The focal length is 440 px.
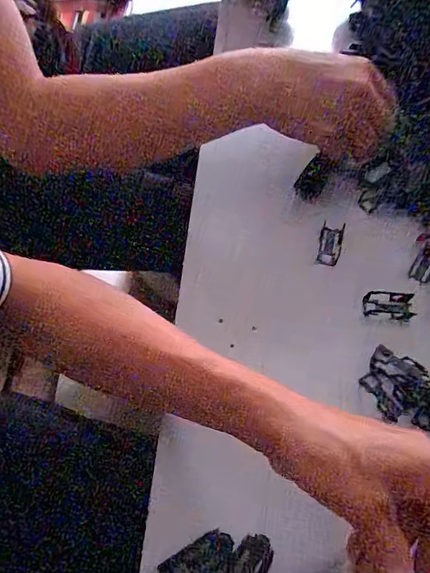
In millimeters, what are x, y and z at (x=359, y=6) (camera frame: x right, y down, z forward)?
(177, -334, 582)

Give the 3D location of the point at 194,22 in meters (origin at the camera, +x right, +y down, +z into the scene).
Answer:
(-0.033, -0.406, 0.748)

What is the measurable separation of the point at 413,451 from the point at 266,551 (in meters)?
0.117

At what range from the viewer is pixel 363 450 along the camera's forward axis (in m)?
0.212

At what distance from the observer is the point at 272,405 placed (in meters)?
0.229

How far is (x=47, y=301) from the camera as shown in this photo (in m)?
0.274

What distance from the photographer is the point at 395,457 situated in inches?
8.26

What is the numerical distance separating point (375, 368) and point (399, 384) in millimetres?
21

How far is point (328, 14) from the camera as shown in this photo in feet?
2.653

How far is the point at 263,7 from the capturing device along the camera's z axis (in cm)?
64.6

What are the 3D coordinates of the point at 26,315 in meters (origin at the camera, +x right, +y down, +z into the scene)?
(-0.118, 0.021, 0.274)

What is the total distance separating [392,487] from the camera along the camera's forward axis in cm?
20.6

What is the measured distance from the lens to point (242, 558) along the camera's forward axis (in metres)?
0.255

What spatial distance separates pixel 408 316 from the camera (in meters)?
0.363
